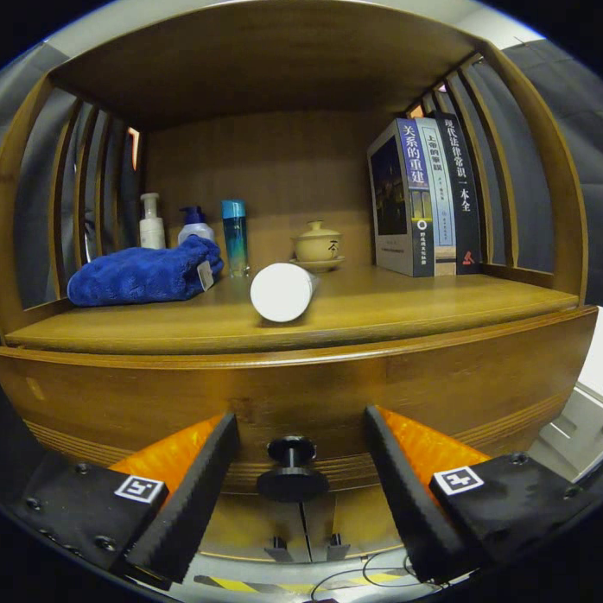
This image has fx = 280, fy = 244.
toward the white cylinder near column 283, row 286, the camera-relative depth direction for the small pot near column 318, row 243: closer
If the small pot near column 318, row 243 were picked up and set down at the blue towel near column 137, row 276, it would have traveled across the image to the left.
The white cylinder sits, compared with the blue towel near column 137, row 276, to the right in the photo.
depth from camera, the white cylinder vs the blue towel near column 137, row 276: closer
